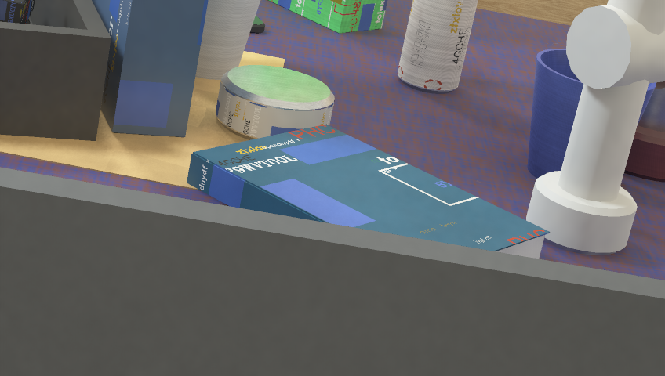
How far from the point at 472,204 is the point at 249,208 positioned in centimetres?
15.1

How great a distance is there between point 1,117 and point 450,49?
417 mm

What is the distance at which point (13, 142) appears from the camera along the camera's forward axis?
1.077 m

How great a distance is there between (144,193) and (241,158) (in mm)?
385

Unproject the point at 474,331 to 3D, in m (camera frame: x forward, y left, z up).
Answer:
(0.691, -0.061, -0.062)

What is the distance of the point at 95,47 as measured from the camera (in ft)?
3.544

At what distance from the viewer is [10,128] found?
42.77 inches

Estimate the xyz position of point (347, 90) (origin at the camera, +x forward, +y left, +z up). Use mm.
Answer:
(1321, -13, 80)

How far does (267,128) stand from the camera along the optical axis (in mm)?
1157

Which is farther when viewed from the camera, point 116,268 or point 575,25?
point 575,25

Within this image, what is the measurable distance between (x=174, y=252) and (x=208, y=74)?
0.611 m

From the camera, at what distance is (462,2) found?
1.325 meters

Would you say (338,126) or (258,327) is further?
(338,126)

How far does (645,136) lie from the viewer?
124.6 cm

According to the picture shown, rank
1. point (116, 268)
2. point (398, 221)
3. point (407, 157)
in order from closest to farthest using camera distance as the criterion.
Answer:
point (116, 268), point (398, 221), point (407, 157)

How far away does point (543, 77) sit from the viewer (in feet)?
3.878

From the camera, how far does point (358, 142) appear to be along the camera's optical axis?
1.142 meters
